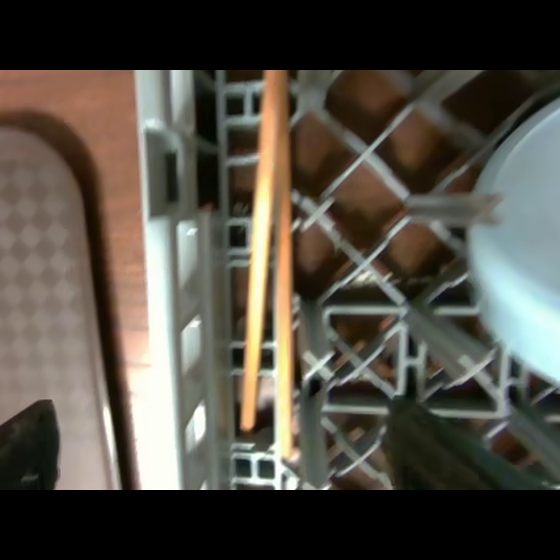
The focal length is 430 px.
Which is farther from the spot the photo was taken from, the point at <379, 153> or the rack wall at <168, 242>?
The point at <379, 153>.
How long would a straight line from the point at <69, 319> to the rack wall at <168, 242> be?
0.140 meters.
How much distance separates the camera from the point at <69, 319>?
0.247 meters.
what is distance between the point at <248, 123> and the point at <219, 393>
0.140 meters.
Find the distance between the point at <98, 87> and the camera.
0.225 meters.
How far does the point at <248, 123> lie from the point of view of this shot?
0.217 meters.
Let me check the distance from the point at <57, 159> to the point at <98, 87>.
0.047 meters.
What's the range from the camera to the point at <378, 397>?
0.242 meters.
